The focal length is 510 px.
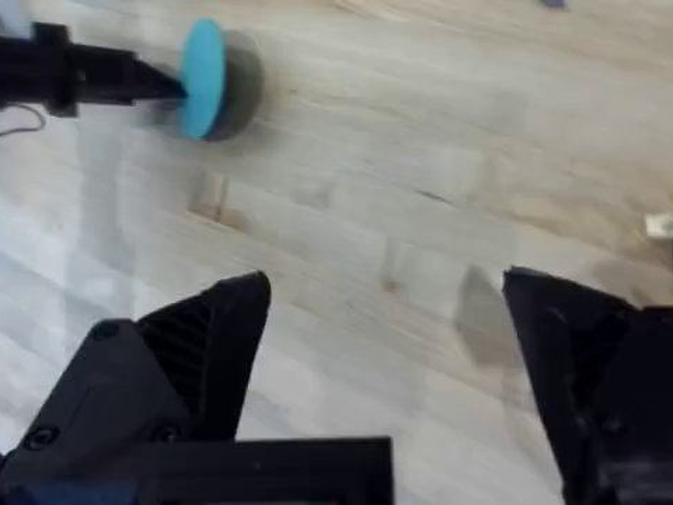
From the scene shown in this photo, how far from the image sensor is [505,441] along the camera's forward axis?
1.290 ft

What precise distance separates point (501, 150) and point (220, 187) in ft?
0.919

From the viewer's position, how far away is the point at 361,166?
46.0 centimetres

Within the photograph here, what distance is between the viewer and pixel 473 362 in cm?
40.8

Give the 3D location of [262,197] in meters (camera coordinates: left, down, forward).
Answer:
(0.071, -0.054, 0.507)

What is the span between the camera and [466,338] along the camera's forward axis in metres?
0.411

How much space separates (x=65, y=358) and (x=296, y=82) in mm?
413

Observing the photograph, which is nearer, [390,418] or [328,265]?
[390,418]

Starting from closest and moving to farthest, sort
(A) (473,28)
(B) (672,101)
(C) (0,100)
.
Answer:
(B) (672,101)
(A) (473,28)
(C) (0,100)

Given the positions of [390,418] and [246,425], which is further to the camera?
[246,425]

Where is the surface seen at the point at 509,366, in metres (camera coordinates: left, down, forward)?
(-0.136, 0.090, 0.394)

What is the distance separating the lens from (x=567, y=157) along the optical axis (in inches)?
14.99

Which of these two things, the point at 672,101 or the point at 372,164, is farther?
the point at 372,164

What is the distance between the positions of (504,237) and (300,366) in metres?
0.218

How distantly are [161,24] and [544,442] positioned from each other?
561 mm

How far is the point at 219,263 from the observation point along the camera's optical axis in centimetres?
52.7

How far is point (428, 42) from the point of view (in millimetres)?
435

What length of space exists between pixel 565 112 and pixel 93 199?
20.08 inches

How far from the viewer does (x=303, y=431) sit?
0.475 meters

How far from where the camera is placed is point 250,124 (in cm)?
51.7

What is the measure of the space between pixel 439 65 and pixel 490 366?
0.839 ft

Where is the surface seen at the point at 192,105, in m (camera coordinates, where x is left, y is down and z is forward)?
(0.145, -0.150, 0.536)

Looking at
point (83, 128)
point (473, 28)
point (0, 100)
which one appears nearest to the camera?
point (473, 28)
